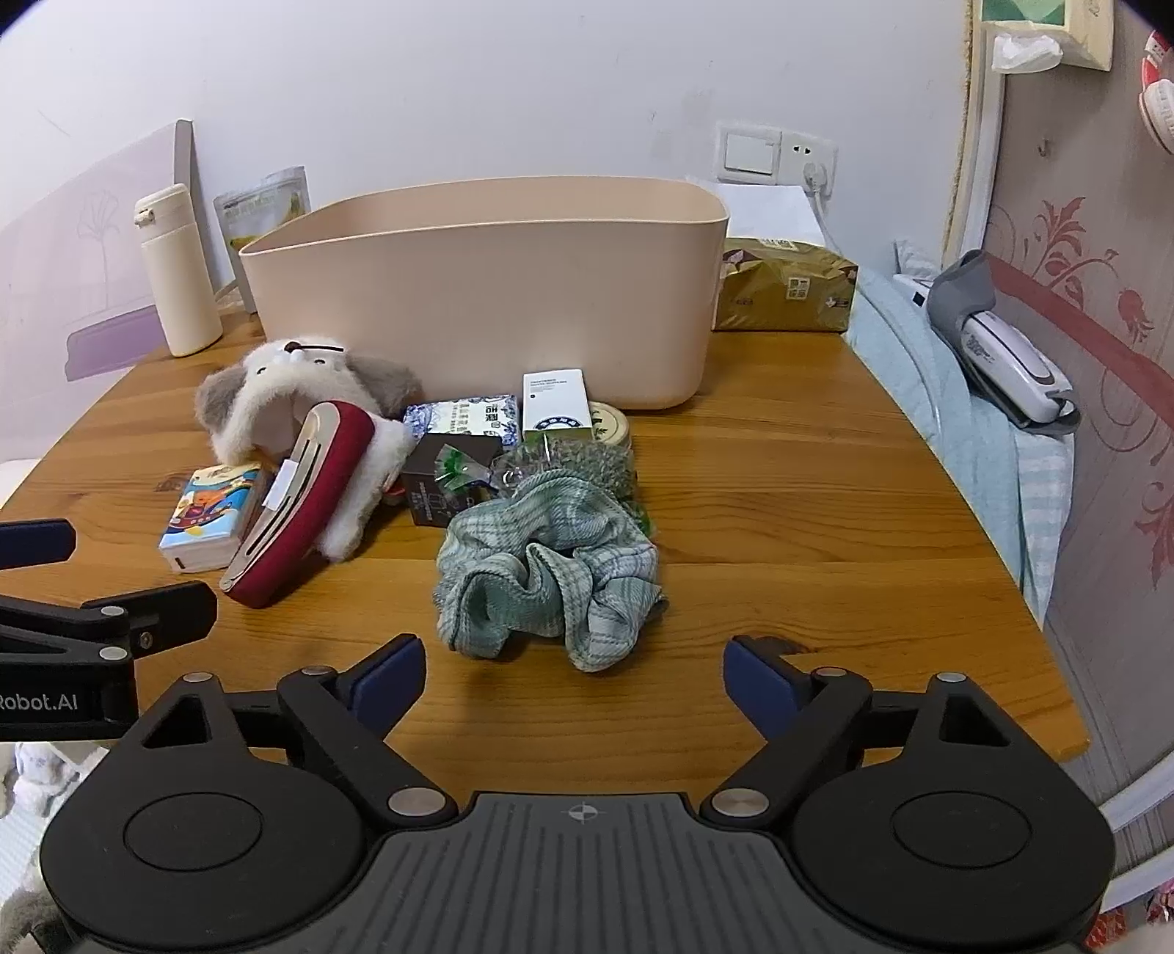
[INFO] the blue-and-white patterned box @ [470, 415] depth from viewpoint: 11.1 inches
[INFO] width across the green plaid cloth: 3.4 inches
[INFO] distance the green plaid cloth @ [507, 574] to the dark box @ [422, 505]: 3.4 inches
[INFO] nearest pick (the dark box @ [422, 505], the green plaid cloth): The green plaid cloth
